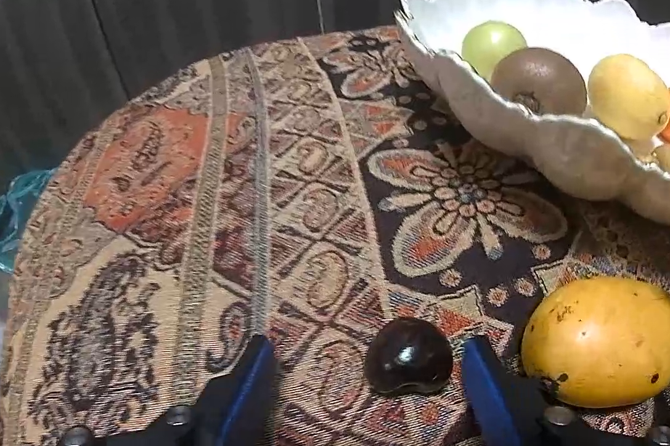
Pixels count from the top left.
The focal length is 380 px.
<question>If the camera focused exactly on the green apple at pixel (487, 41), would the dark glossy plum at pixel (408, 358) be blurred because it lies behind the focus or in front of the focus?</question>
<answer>in front of the focus</answer>
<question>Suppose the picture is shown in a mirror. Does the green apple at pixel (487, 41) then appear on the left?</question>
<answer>yes</answer>
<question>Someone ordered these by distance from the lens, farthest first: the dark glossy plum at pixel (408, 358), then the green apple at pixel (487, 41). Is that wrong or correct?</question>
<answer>wrong</answer>
